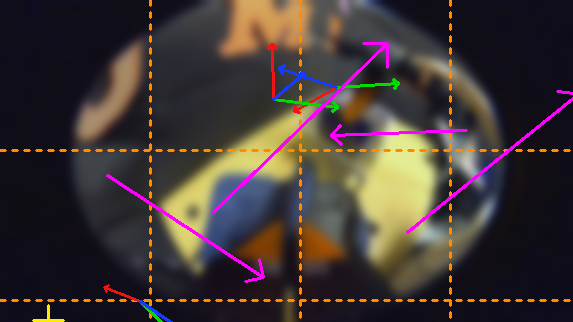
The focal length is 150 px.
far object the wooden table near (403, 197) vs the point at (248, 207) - The wooden table near (403, 197)
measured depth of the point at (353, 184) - 16 in
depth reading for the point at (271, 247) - 3 in
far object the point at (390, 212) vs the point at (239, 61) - The point at (390, 212)
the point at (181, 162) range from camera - 14 in
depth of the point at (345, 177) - 14 in
